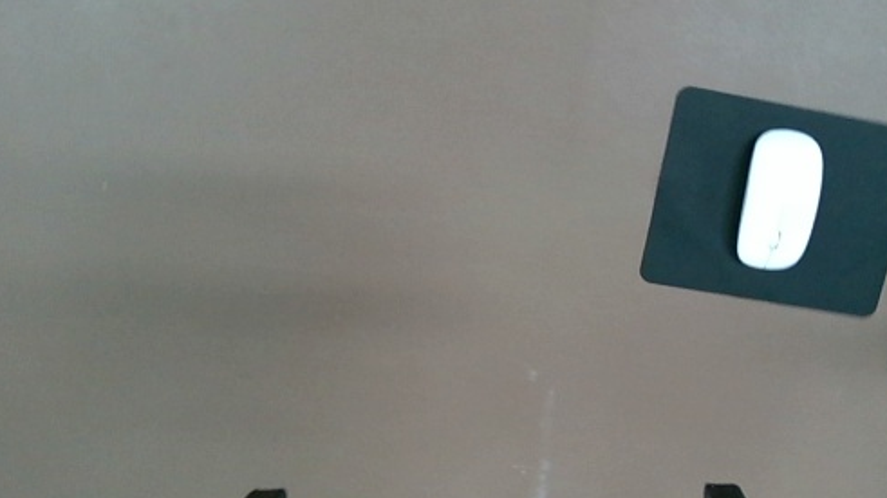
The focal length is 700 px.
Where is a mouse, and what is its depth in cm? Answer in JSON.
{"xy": [781, 199], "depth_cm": 55.2}
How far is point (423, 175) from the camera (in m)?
0.559
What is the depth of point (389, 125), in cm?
55.0
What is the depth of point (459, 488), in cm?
61.9
